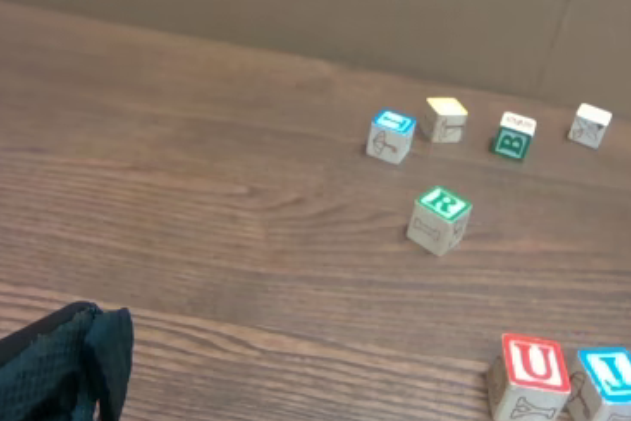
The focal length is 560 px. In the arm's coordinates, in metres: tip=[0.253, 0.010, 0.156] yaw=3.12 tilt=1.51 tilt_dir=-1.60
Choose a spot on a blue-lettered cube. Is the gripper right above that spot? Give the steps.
Blue-lettered cube: pixel (391, 126)
Where the gripper would land: below the picture
Offset right in the picture ≈ 0.033 m
Offset up in the picture ≈ 0.331 m
Picture right, in the arm's axes = (cos(yaw), sin(yaw)) = (cos(3.12), sin(3.12)) = (-1.000, 0.022)
Picture up, in the arm's axes = (-sin(yaw), cos(yaw)) = (-0.022, -1.000)
Move = offset right · picture right + offset up · picture up = 0.033 · (-1.000, 0.022) + 0.331 · (-0.022, -1.000) = (-0.040, -0.330) m
New position = tip + move = (0.253, 0.010) + (-0.040, -0.330) = (0.213, -0.320) m
Distance to move = √((-0.040)² + (-0.330)²) = 0.332 m
Lined up (within 0.02 m)? 0.332 ≥ 0.02, so no
